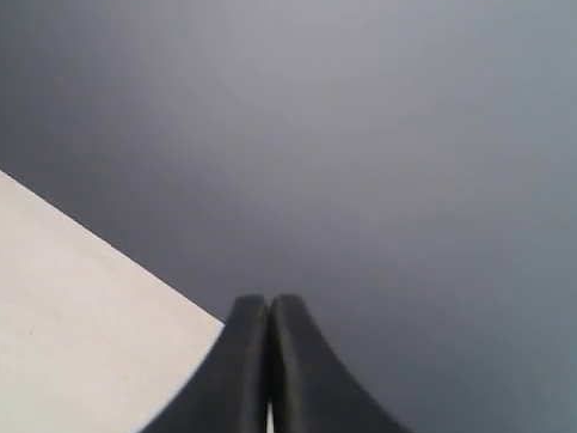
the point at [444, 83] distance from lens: 98.0 cm
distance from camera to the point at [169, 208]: 101.5 cm
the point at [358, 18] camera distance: 93.0 cm
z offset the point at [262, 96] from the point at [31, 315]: 45.4 cm
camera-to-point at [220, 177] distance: 100.2 cm
